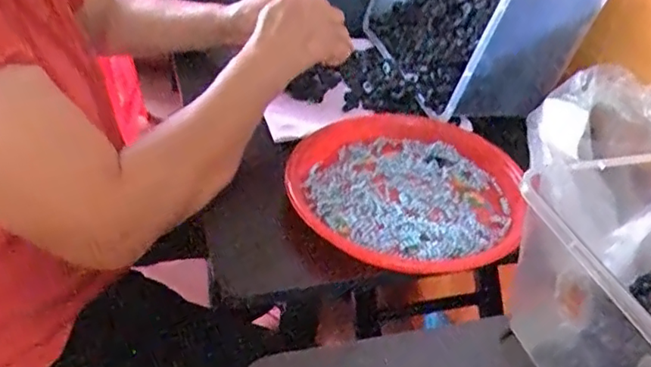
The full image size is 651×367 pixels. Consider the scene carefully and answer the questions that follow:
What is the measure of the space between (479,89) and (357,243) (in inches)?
10.72

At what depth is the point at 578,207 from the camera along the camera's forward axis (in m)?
0.578

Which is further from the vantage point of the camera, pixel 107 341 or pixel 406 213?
pixel 107 341

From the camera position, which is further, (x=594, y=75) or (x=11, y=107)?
(x=594, y=75)

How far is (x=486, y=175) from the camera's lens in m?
0.660

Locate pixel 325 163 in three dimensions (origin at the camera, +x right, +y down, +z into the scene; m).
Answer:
(0.000, -0.022, 0.646)

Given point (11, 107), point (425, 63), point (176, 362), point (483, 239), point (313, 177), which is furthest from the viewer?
point (425, 63)

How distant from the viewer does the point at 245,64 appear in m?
0.660

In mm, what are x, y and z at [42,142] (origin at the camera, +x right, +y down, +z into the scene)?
(-267, -39, 560)

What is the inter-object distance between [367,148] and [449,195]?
4.40 inches

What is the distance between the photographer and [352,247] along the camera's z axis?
0.550 metres

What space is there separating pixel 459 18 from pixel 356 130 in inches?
9.34

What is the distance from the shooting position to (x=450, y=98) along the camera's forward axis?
689mm

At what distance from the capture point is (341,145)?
673 mm

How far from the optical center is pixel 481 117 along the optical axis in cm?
73.8

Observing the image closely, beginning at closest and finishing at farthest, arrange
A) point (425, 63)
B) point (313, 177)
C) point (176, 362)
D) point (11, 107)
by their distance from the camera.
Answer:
1. point (11, 107)
2. point (313, 177)
3. point (176, 362)
4. point (425, 63)

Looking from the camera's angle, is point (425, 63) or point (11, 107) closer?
point (11, 107)

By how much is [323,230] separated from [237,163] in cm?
12.5

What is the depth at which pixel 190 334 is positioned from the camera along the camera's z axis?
2.278 feet

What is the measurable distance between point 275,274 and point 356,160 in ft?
0.683

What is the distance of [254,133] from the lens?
0.652 m

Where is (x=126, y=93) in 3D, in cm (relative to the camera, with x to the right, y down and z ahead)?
(-48.2, -21.8, 144.2)

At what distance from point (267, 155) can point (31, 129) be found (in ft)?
0.844
